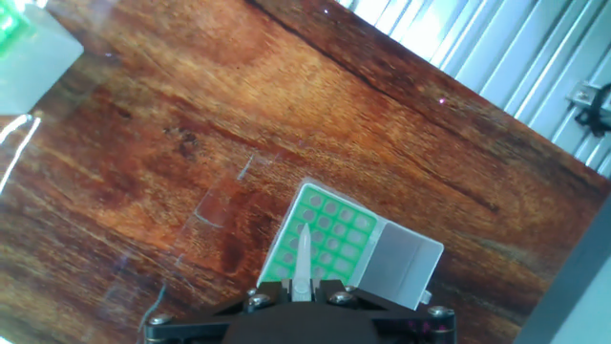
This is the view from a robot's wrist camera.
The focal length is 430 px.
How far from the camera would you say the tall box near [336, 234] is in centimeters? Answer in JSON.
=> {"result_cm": 45.1}
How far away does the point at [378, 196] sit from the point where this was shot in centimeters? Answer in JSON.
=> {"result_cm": 58.5}
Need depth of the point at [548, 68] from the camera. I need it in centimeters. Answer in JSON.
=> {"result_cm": 58.3}
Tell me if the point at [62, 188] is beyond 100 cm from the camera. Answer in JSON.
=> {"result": false}
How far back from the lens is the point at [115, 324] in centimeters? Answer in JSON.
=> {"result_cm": 58.7}
